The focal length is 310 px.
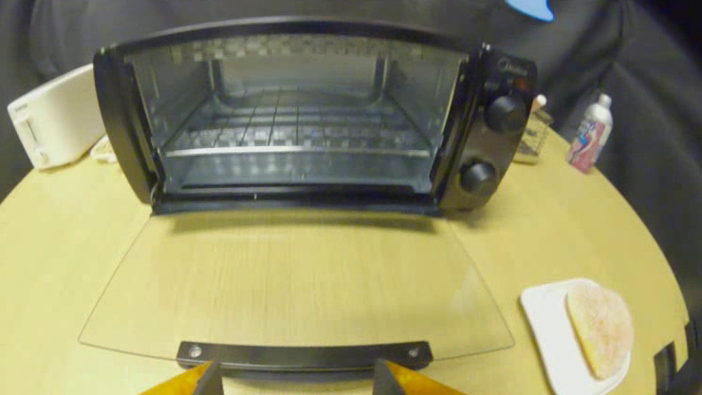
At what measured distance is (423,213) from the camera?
0.937 ft

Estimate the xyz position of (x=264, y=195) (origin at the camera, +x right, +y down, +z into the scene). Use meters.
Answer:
(-0.076, -0.004, 0.269)

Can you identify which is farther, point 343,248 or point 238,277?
point 343,248

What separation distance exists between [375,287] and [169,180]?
0.713 feet

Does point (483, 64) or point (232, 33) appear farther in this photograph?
point (483, 64)

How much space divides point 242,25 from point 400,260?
0.810ft

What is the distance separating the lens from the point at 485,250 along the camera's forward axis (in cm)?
29.3

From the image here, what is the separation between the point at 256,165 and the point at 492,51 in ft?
0.782

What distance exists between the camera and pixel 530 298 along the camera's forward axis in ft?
0.775

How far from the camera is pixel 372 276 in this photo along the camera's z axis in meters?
0.250

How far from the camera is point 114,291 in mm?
200

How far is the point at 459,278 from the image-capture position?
0.258 m

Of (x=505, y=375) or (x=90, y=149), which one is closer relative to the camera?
(x=505, y=375)

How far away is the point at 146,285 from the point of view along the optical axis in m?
0.212

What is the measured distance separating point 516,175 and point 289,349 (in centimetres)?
44.4

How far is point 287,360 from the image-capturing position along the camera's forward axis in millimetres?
145

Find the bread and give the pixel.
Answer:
[600,329]

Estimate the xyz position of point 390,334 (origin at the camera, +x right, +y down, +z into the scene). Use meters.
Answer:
(0.032, 0.112, 0.204)
